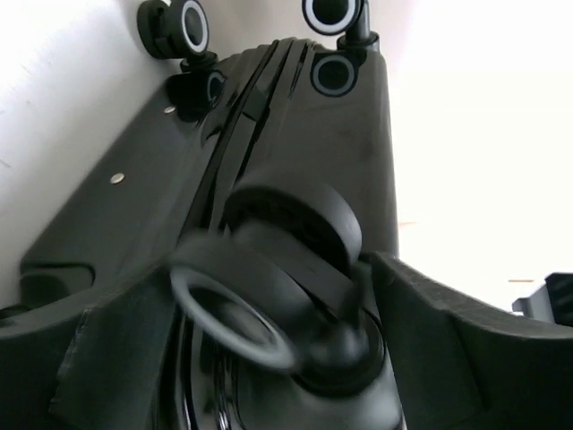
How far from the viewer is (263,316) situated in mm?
105

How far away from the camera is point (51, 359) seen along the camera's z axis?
68mm

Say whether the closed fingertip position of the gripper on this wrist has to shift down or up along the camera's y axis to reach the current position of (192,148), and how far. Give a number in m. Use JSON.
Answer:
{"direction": "up", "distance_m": 0.068}

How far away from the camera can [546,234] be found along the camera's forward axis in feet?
3.453

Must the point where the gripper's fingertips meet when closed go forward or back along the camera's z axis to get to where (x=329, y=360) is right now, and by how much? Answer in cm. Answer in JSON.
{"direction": "back", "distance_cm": 2.7}

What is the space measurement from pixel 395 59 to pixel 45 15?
16.63 inches

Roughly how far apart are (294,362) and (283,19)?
0.453m

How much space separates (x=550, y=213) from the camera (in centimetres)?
92.9

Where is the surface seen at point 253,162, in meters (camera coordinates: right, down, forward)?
(-0.023, -0.037, 0.228)

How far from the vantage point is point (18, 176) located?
21.1 cm

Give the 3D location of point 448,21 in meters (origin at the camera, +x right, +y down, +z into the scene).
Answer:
(0.202, -0.250, 0.438)

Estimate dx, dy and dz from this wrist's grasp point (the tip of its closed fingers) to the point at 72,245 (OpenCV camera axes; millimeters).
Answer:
(-128, 0, 66)

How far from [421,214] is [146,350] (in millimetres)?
941

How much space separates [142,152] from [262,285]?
206 mm

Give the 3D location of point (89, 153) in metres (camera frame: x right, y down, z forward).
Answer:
(-0.154, -0.051, 0.267)

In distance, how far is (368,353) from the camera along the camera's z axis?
0.127m

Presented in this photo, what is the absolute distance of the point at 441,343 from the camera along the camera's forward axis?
81 mm

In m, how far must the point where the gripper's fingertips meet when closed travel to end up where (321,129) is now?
0.124

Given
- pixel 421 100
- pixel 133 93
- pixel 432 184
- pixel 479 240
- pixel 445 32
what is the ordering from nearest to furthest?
pixel 133 93 < pixel 445 32 < pixel 421 100 < pixel 432 184 < pixel 479 240

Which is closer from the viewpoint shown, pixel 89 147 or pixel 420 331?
pixel 420 331

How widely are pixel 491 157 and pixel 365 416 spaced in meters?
0.728

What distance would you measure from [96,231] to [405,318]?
0.643 feet

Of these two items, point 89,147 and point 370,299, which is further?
point 89,147

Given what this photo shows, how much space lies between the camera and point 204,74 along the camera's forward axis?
13.22 inches

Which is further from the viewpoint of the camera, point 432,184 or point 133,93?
point 432,184

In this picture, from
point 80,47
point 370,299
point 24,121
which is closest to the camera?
point 370,299

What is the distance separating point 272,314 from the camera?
0.105 meters
